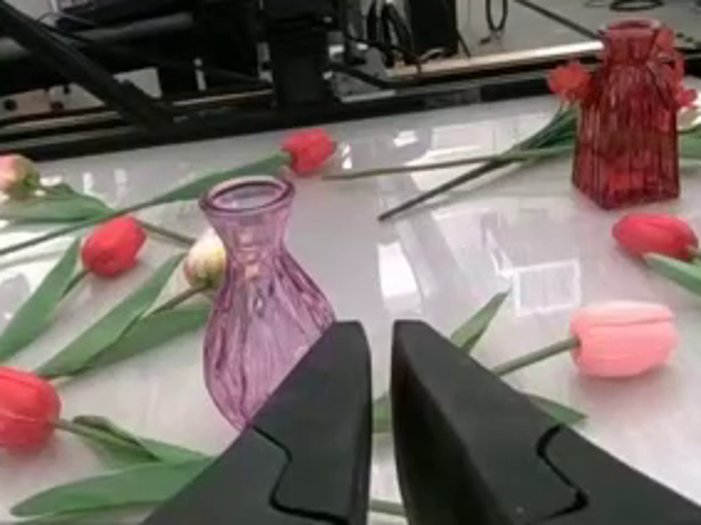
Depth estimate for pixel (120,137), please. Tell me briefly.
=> 751mm or so.
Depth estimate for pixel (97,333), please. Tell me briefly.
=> 425mm or so.
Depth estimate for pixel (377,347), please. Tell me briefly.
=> 95mm or so.
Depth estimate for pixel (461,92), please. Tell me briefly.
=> 749mm or so.
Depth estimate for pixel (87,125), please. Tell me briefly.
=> 789mm or so.
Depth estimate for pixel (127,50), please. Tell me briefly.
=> 1049mm or so.
